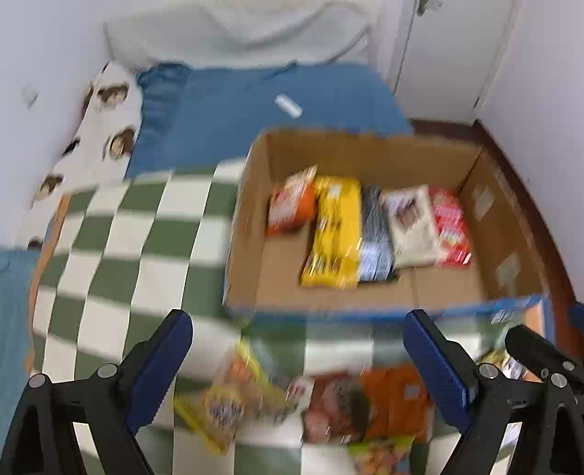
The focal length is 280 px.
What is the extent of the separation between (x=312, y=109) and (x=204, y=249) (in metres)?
0.95

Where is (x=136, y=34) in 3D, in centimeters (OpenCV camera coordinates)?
(-85.7, -109.6, 106.7)

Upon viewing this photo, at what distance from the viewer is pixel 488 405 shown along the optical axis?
5.1 cm

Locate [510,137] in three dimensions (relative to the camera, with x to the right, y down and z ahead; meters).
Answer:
(1.594, -0.719, 1.518)

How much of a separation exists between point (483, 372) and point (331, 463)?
0.929 feet

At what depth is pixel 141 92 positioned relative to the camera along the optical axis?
3.740ft

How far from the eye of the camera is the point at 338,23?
45.76 inches

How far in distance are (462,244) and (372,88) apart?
44.98 inches

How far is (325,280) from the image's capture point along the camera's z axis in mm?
328

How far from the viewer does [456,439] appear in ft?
0.77

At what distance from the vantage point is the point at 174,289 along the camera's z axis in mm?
335

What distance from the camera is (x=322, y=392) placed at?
279mm

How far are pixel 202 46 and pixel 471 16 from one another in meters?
1.65

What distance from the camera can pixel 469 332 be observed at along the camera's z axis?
0.30 m

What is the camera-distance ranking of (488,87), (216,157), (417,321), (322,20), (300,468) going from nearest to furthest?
(417,321) → (300,468) → (216,157) → (322,20) → (488,87)

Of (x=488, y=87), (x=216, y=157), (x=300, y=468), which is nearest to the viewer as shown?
(x=300, y=468)

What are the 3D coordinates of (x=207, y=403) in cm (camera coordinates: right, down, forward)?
(-8.8, 17.3, 25.0)

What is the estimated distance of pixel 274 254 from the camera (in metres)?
0.36

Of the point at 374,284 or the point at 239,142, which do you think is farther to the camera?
the point at 239,142

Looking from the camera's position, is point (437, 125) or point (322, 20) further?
point (437, 125)

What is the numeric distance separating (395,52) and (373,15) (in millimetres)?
352

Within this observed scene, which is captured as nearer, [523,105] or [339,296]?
[339,296]

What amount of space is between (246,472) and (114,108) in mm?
1324
